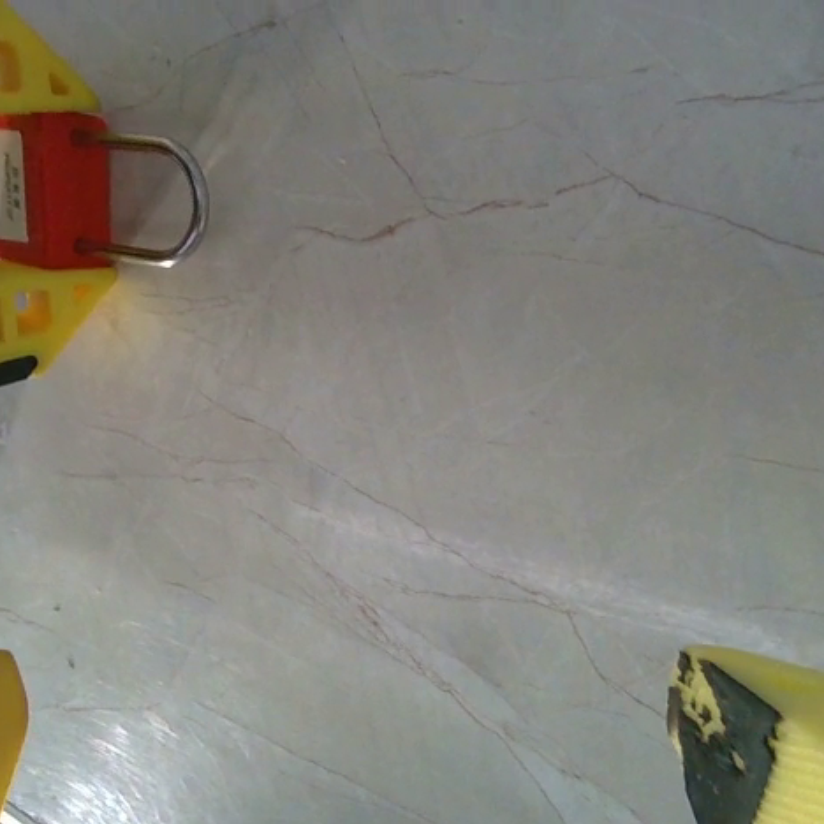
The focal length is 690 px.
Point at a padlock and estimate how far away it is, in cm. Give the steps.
Location: (27, 176)
Endpoints: (72, 112), (75, 267)
Size in pixels = √((75 - 72)² + (267 - 112)²) = 155 px
Real size ≈ 3.8 cm
Depth = focal length · real size / size in pixels = 690 · 3.8 / 155 = 16.9 cm
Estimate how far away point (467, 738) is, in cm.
16.3
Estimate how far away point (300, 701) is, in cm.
18.9
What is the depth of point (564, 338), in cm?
13.4
